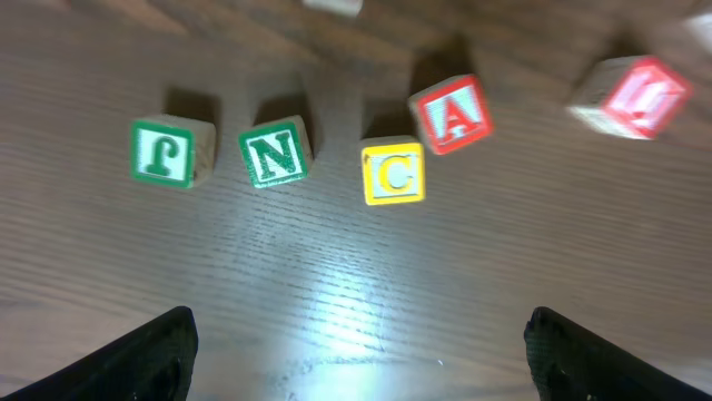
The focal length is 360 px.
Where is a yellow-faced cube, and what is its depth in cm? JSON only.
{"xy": [392, 155], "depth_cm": 17.8}
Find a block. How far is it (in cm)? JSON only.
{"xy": [448, 107], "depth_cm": 17.2}
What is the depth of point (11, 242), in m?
0.22
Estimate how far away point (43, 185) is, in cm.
21.0
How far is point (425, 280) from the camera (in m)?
0.23
